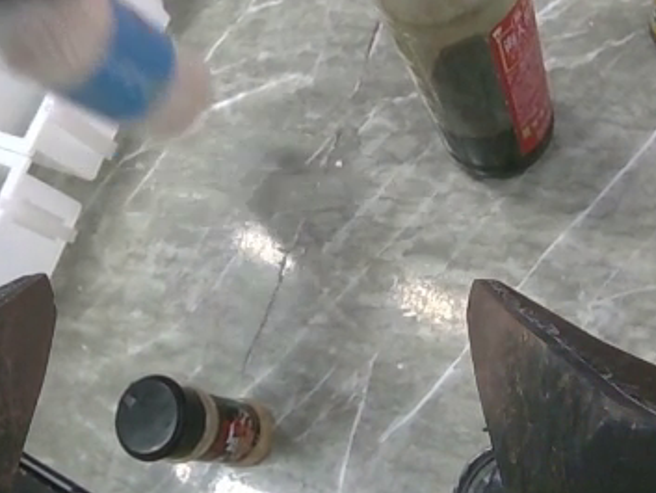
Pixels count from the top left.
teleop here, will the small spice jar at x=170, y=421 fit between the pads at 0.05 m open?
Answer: yes
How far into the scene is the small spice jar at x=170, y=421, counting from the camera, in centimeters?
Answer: 34.4 cm
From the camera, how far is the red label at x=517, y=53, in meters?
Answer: 0.319 m
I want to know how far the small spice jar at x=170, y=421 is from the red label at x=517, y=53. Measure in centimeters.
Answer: 23.1 cm
